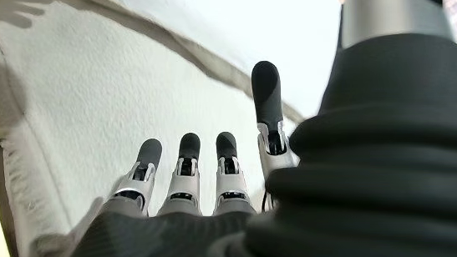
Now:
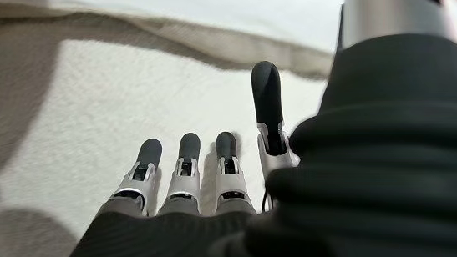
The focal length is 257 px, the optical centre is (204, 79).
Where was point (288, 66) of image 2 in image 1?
[240, 85]
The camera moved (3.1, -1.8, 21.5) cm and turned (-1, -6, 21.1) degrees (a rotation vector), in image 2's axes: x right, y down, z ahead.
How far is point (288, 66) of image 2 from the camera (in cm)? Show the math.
Match in image 1: (240, 85)
Lens distortion: small
With the camera's turn undone = (240, 85) rotated by (1, 6, -21.1) degrees = (266, 62)
Parallax in x = 266 - 288 = -22 px
Pixels from centre = 266 - 204 = 62 px
Depth = (focal length * move right - pixels from centre * move ahead) / parallax = (257 * 3.1 - 62 * 21.5) / (-22) = (796.7 - 1333) / (-22) = -536.3 / (-22) = 24.4 cm
